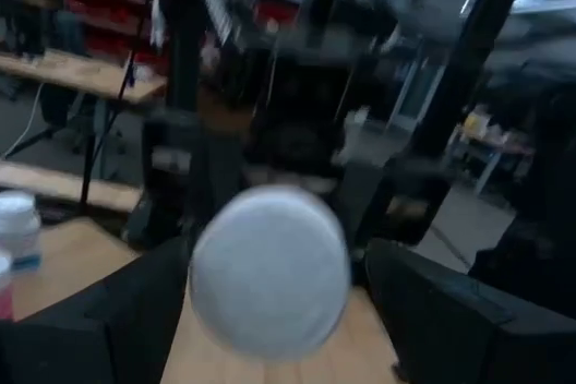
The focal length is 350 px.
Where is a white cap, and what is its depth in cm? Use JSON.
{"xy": [270, 278], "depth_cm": 9.5}
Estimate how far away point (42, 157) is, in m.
2.540
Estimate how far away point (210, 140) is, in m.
0.197
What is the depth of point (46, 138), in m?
2.873
